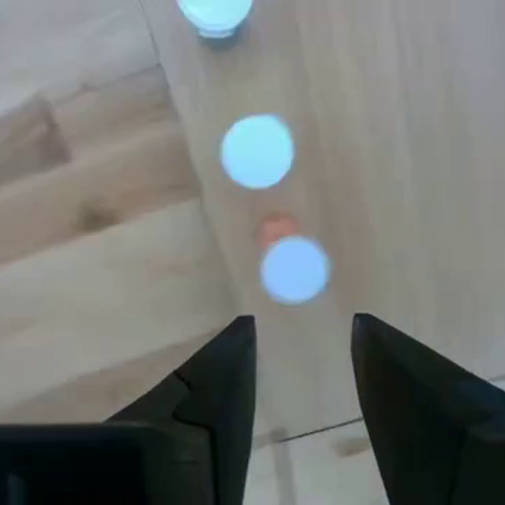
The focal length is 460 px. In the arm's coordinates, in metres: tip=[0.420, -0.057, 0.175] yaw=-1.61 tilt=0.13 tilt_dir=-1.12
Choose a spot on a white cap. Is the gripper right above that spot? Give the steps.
White cap: at (295, 271)
Going straight down, the gripper lands at: (270, 261)
Offset right in the picture ≈ 0.009 m
Offset up in the picture ≈ -0.005 m
Picture right, in the arm's axes = (cos(yaw), sin(yaw)) = (cos(-1.61), sin(-1.61)) = (-0.039, -0.999)
Picture up, in the arm's axes = (-sin(yaw), cos(yaw)) = (0.999, -0.039)
Move = offset right × picture right + offset up × picture up = 0.009 × (-0.039, -0.999) + (-0.005) × (0.999, -0.039) = (-0.005, -0.009) m
New position = tip + move = (0.420, -0.057) + (-0.005, -0.009) = (0.415, -0.066) m
Length of the move = √((-0.005)² + (-0.009)²) = 0.010 m
Lined up (within 0.02 m)? 0.010 < 0.02, so yes
